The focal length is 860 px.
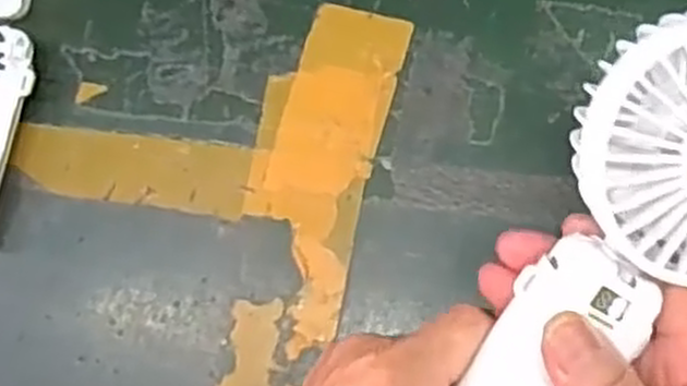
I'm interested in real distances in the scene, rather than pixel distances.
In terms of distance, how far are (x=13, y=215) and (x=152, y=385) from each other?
94 millimetres

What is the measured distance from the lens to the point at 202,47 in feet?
1.324

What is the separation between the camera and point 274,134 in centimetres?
39.1

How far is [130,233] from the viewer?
0.392 m

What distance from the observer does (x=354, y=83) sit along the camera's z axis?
387mm

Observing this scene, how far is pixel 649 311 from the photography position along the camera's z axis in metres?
0.280

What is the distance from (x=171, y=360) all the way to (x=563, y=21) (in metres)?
0.222

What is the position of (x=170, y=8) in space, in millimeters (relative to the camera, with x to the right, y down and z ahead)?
(-77, -85, 409)

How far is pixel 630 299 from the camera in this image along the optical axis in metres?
0.275

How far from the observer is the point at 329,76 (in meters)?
0.390

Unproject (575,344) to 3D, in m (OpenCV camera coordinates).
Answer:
(0.072, 0.047, 0.263)

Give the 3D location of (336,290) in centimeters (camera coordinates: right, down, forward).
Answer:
(-0.1, 4.1, 37.4)

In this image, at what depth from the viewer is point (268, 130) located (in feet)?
1.284

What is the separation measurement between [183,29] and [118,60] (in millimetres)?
31

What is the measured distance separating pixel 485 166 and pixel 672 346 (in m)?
0.123

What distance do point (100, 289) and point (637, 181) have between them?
0.769 ft

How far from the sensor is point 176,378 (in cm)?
37.8

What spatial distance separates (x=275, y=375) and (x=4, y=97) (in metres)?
0.168
